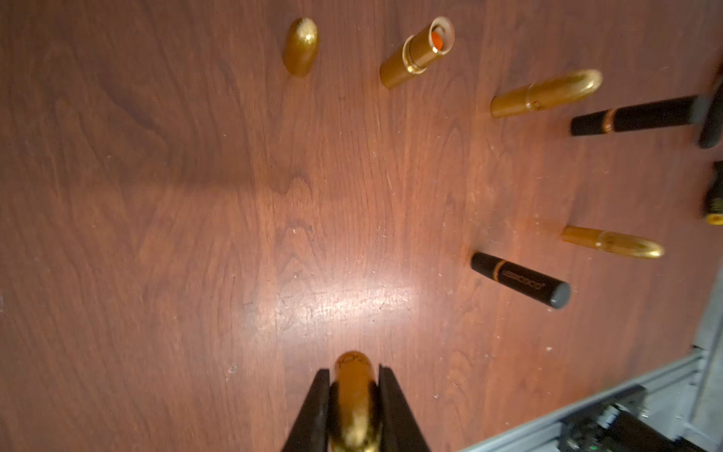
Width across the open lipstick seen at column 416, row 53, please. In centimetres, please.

I'd estimate 2 centimetres.

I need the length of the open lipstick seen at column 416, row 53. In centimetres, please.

Maybe 6 centimetres.

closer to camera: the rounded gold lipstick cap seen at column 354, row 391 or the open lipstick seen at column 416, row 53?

The nearer one is the rounded gold lipstick cap.

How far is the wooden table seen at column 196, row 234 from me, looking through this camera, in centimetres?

Roughly 17 centimetres from the viewpoint.

